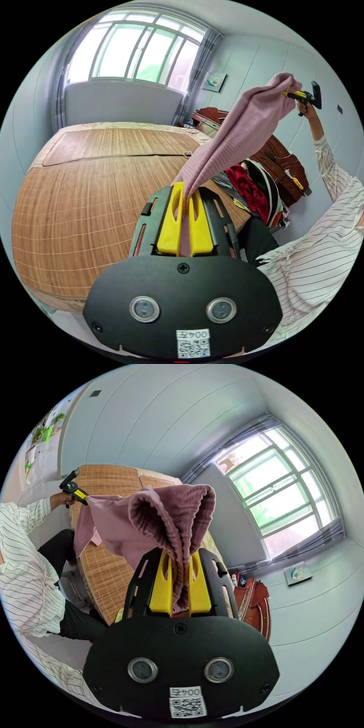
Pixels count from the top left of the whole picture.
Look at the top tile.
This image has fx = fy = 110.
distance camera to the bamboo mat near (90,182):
60.5 cm
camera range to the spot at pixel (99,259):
33.3 cm
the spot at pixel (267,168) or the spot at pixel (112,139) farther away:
the spot at pixel (267,168)
